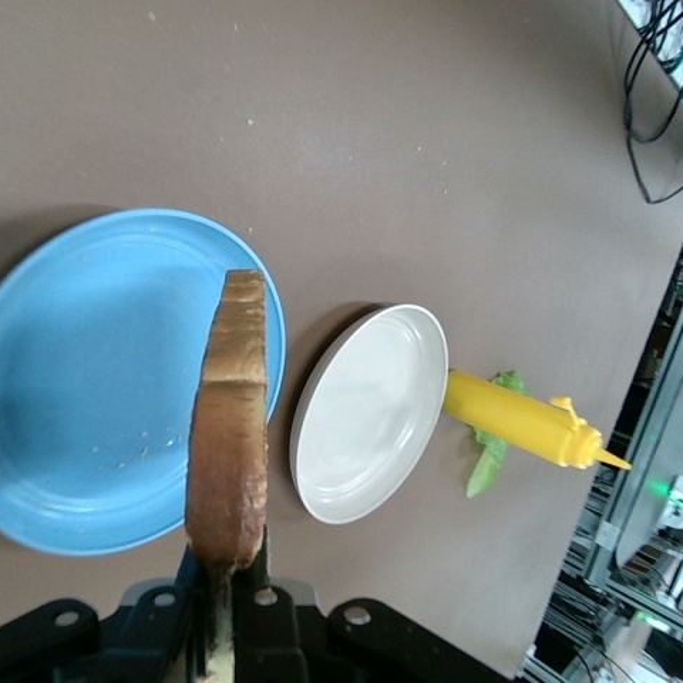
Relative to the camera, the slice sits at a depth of 13.1 centimeters.
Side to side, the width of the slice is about 1.8 centimeters.
